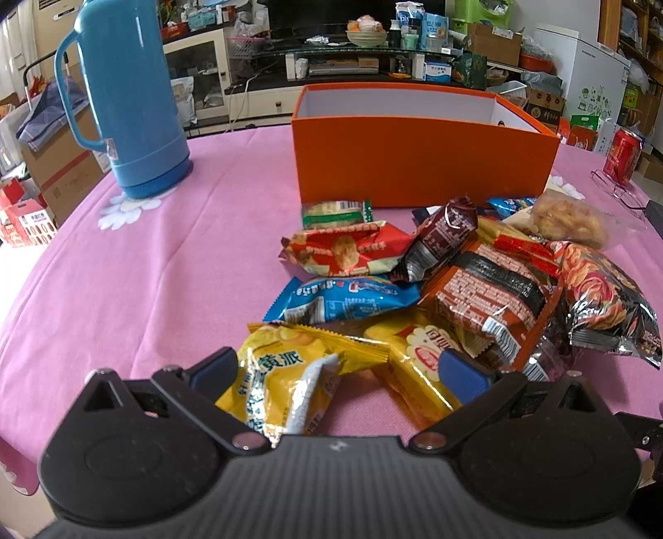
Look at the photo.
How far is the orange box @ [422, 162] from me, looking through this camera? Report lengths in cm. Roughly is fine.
28 cm

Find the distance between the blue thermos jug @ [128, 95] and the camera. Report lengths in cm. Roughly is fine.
28 cm

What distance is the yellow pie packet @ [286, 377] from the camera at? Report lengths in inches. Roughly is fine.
6 in

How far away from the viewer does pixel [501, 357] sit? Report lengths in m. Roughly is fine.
0.15 m

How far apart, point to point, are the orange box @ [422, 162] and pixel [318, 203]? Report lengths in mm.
111 mm

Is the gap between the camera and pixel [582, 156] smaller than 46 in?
yes

